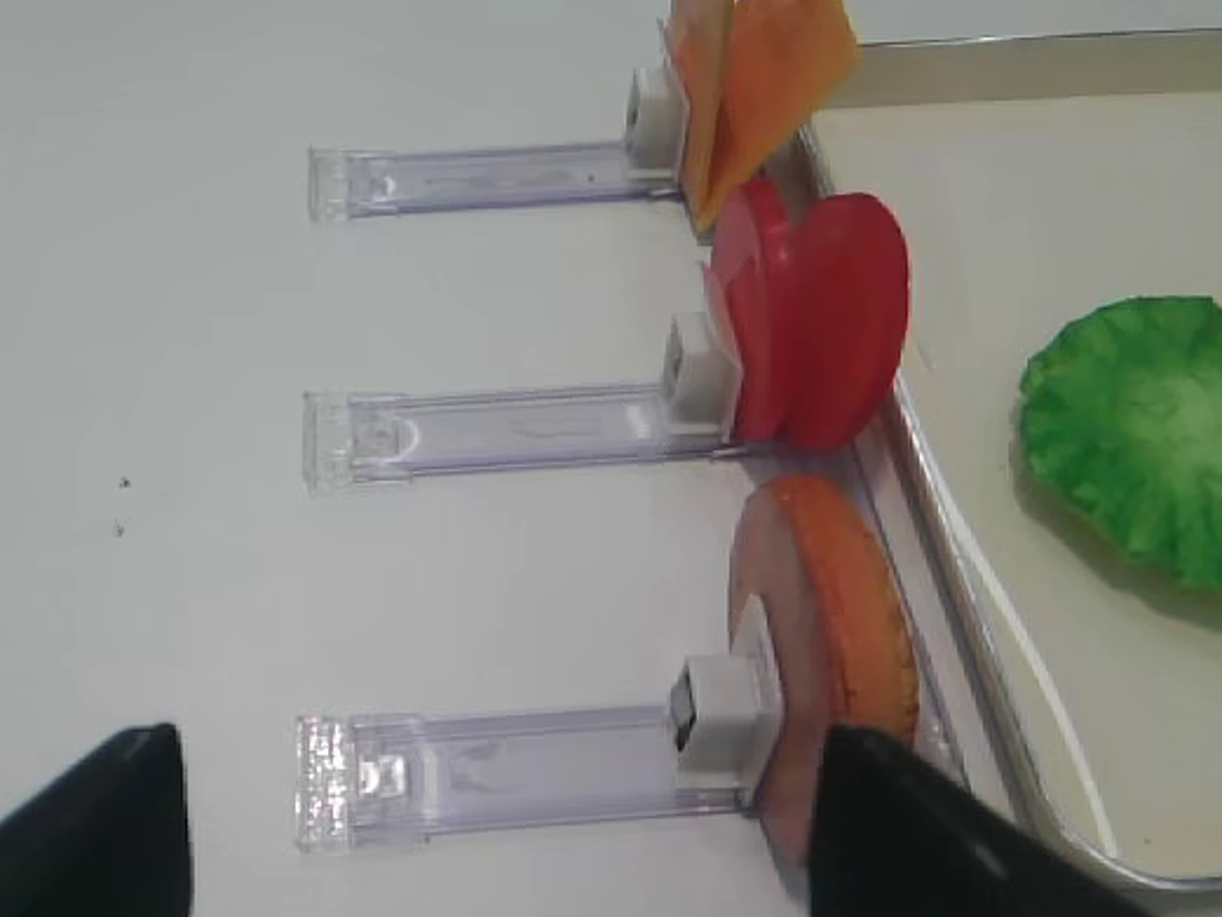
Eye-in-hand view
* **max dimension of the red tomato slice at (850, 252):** 0.076 m
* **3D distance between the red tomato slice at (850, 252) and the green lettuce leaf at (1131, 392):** 0.117 m
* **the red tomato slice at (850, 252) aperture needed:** 0.029 m
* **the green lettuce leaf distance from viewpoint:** 0.386 m
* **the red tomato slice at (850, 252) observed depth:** 0.350 m
